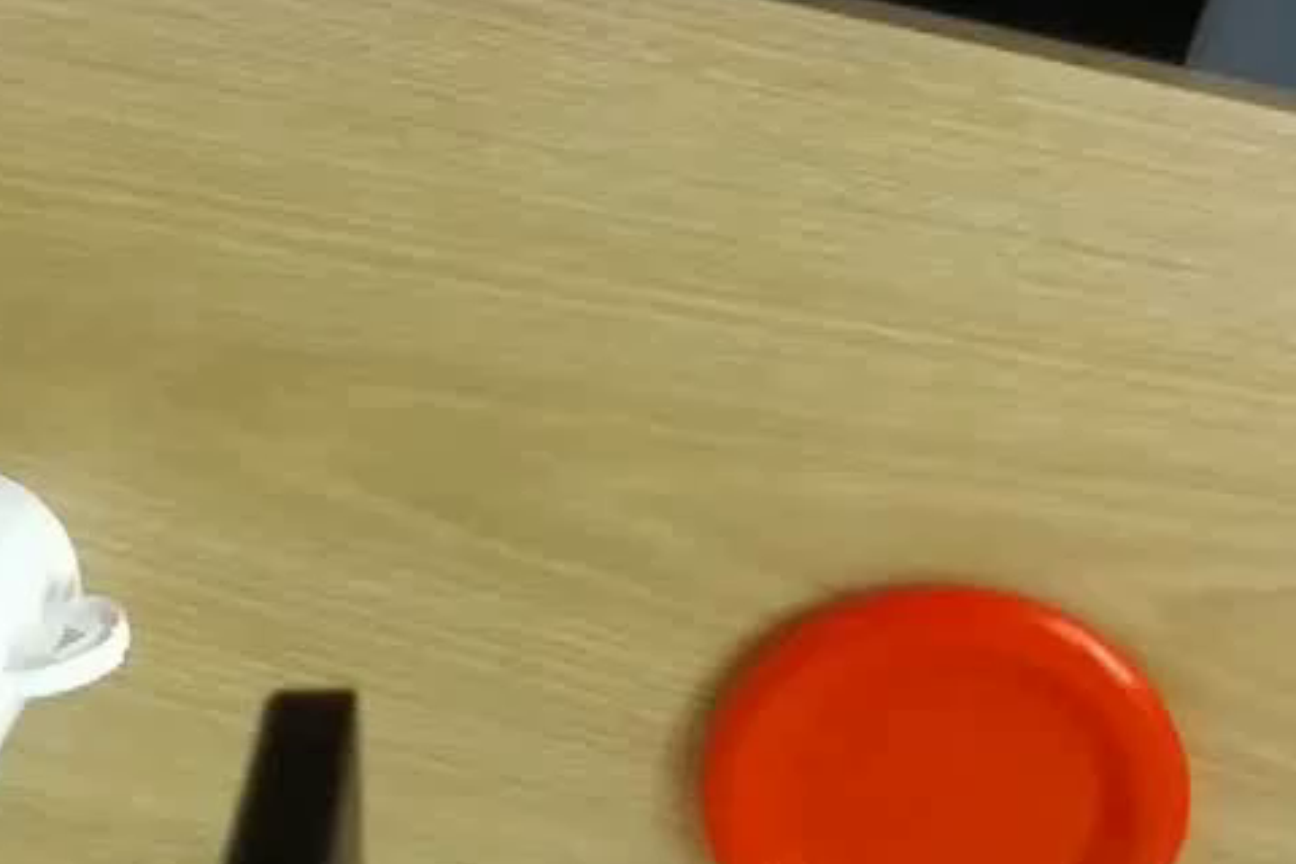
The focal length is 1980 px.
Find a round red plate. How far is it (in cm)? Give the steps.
Position in the image: (943, 776)
Edge pixels: (703, 789), (1186, 789)
Size in pixels = 1186 - 703 = 483 px
Physical size: about 13.3 cm
Depth = focal length * physical size / size in pixels = 1980 * 13.3 / 483 = 54.5 cm
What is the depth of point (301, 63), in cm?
49.3
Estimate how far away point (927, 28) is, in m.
0.478
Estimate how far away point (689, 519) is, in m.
0.538
